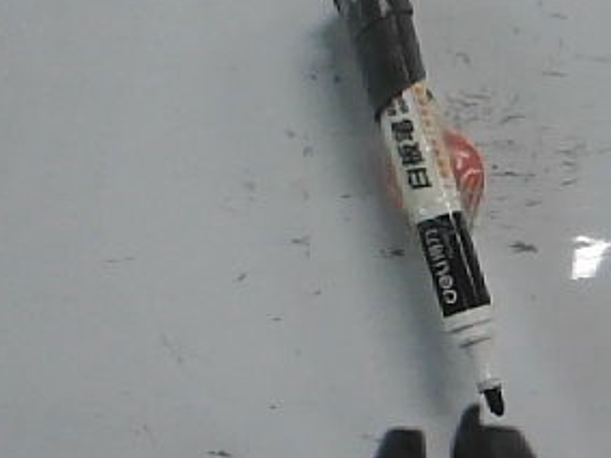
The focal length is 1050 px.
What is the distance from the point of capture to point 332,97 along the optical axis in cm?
33.5

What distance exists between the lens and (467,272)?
11.62 inches

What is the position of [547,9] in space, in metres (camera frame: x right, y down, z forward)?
(0.075, -0.068, 0.324)

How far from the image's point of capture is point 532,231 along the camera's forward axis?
0.320m

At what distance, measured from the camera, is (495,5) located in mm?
327

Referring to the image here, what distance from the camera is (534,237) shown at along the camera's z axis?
12.58 inches

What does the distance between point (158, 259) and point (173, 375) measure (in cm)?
3.7

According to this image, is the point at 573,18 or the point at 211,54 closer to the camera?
the point at 573,18

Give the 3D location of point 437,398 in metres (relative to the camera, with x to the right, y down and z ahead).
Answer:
(0.040, 0.052, 0.321)

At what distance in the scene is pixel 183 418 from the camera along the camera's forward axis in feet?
1.102

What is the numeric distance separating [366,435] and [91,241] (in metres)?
0.106

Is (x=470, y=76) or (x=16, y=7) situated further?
(x=16, y=7)

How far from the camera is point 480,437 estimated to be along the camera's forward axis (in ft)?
0.384

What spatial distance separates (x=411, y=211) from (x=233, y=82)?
77 mm

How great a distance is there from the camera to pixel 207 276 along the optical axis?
1.109 ft

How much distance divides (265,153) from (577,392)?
12.2cm

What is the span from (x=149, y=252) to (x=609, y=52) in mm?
157

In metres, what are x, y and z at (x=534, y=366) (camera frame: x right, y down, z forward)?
(0.070, 0.042, 0.316)

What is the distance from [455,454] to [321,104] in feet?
0.733

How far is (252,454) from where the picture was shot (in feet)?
1.085
